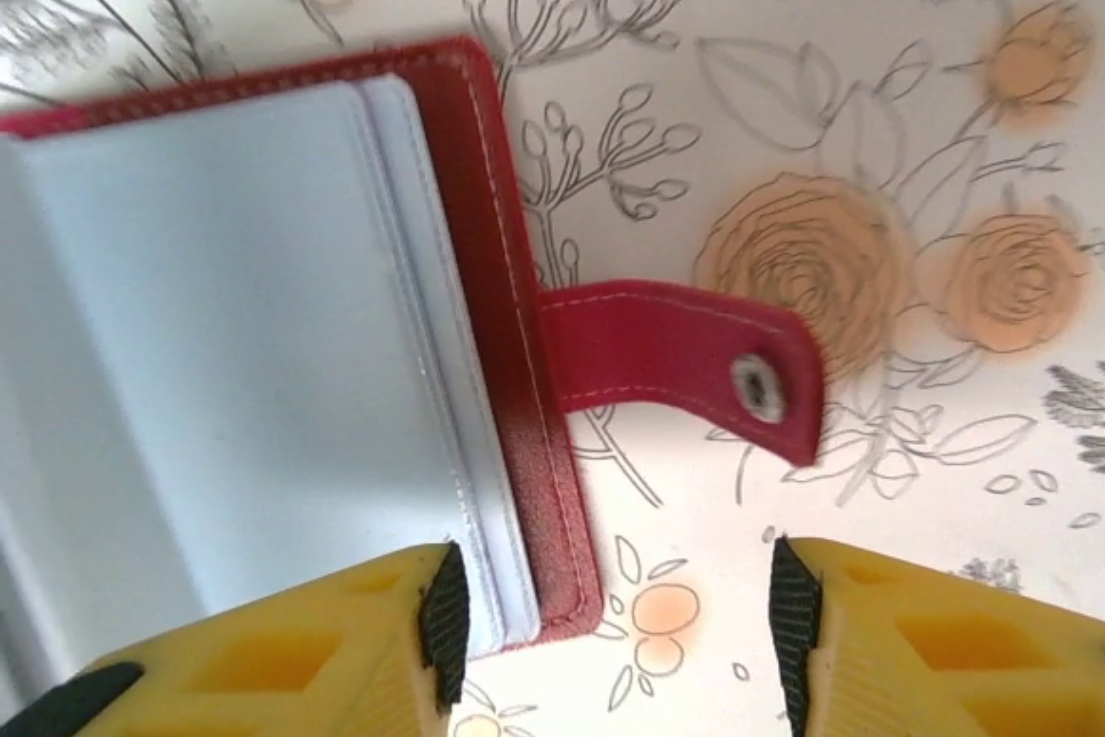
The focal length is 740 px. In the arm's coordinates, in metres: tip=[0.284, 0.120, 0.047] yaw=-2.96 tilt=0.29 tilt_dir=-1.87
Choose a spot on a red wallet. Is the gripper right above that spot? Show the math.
Red wallet: pixel (559, 350)
Where the gripper would land: (589, 456)
Offset right in the picture ≈ -0.005 m
Offset up in the picture ≈ 0.020 m
Picture right, in the arm's axes = (cos(yaw), sin(yaw)) = (cos(-2.96), sin(-2.96)) = (-0.984, -0.181)
Picture up, in the arm's axes = (-sin(yaw), cos(yaw)) = (0.181, -0.984)
Move = offset right * picture right + offset up * picture up = -0.005 * (-0.984, -0.181) + 0.020 * (0.181, -0.984) = (0.009, -0.019) m
Goal = tip + move = (0.284, 0.120) + (0.009, -0.019) = (0.293, 0.101) m
Distance to move = sqrt(0.009^2 + (-0.019)^2) = 0.021 m
Lined up (within 0.02 m)? 0.021 >= 0.02, so no
